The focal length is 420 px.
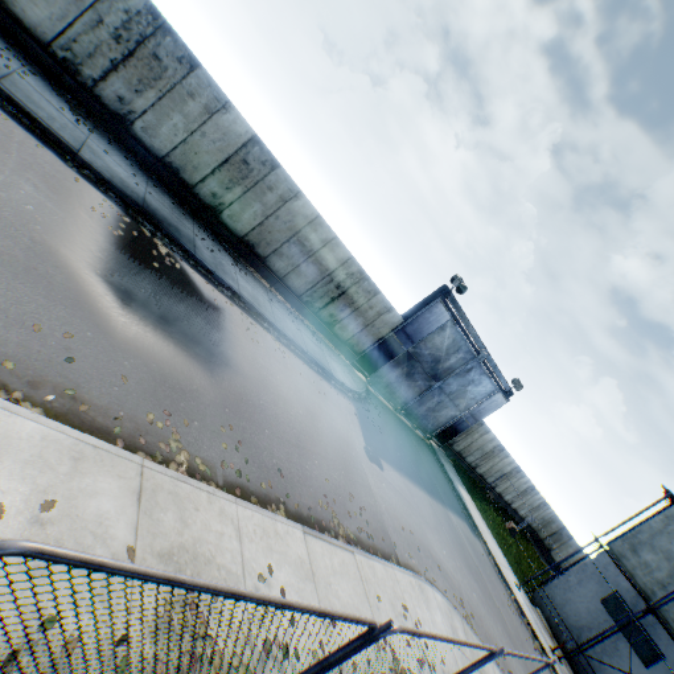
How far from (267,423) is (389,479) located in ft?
23.7

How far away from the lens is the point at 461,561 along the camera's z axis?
17264 millimetres

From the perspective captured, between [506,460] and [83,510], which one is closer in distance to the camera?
[83,510]

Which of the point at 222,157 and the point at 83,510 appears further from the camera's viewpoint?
the point at 222,157

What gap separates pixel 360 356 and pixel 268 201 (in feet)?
30.0

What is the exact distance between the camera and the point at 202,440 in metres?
7.80

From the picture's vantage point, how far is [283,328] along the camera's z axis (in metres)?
15.4

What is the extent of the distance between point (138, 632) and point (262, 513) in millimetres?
3084

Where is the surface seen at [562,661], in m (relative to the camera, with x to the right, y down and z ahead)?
(10.56, 15.03, 20.48)

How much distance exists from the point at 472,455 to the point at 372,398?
45.8 ft

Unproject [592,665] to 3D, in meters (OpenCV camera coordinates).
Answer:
(12.64, 16.05, 21.55)

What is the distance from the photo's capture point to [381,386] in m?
23.2

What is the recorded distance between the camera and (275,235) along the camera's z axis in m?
15.9

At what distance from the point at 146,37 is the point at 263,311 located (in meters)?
8.48

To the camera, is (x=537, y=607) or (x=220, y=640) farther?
(x=537, y=607)

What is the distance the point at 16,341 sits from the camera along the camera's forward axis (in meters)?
5.71

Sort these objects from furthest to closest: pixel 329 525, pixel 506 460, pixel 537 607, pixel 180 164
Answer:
pixel 506 460, pixel 537 607, pixel 180 164, pixel 329 525

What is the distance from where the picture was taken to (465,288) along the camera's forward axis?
20510mm

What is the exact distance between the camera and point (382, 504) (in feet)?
44.6

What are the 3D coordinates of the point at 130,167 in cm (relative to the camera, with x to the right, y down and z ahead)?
(-602, -500, 1228)

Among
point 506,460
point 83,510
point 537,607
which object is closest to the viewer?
point 83,510

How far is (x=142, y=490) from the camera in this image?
5.74m

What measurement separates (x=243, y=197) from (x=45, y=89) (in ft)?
19.6
